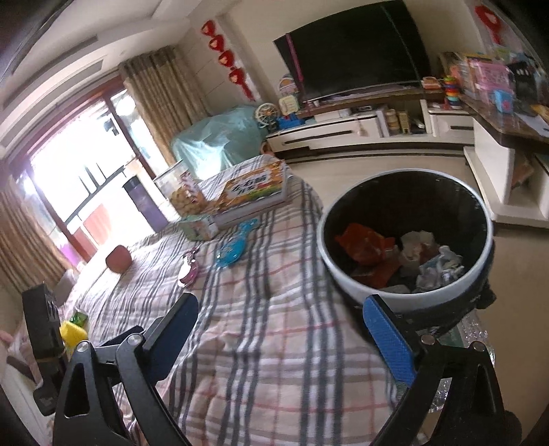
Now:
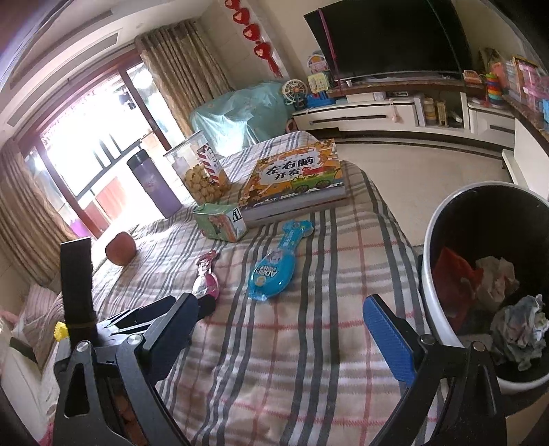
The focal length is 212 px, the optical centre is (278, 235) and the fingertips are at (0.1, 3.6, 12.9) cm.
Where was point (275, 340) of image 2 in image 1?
[232, 291]
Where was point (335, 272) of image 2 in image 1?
[269, 244]
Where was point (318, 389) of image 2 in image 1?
[256, 314]
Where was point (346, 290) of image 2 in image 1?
[273, 252]
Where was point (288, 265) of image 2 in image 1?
[241, 244]
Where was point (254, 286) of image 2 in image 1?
[219, 260]
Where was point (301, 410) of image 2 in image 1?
[247, 330]
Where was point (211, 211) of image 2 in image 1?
[192, 219]
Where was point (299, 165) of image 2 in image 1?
[255, 182]
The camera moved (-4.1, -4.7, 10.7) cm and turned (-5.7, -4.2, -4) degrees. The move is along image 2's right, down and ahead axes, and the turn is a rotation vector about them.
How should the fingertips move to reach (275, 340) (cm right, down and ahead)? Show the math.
In image 1: (232, 291)
Lens distortion: too large to triangulate
Depth by eye ≈ 16.2 cm
Right of the camera ≈ -0.3 cm
Down from the camera ≈ 8.9 cm
Offset = (right, down, depth) − fingertips = (-0.3, 8.9, 16.2) − (0.1, 3.6, 12.9) = (-0.4, 5.3, 3.3) cm
Between the fingers? no
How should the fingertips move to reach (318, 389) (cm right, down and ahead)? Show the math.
In image 1: (256, 314)
Lens distortion: too large to triangulate
Depth by eye ≈ 12.0 cm
Right of the camera ≈ 2.9 cm
Down from the camera ≈ 11.1 cm
Offset = (right, down, depth) − fingertips = (2.9, 11.1, 12.0) − (0.1, 3.6, 12.9) = (2.8, 7.5, -0.9) cm
Between the fingers? no
